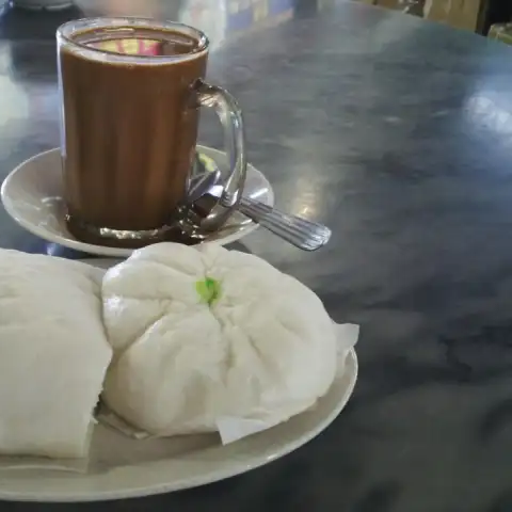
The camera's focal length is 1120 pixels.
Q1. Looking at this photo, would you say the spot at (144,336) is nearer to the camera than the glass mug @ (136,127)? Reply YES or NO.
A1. YES

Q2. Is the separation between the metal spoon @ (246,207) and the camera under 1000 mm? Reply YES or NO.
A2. YES

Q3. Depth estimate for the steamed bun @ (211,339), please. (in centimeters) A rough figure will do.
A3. 43

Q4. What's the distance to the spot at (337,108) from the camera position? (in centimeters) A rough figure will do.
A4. 79

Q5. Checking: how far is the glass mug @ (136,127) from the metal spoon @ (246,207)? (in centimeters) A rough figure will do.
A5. 7

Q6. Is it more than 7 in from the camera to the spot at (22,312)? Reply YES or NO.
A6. YES

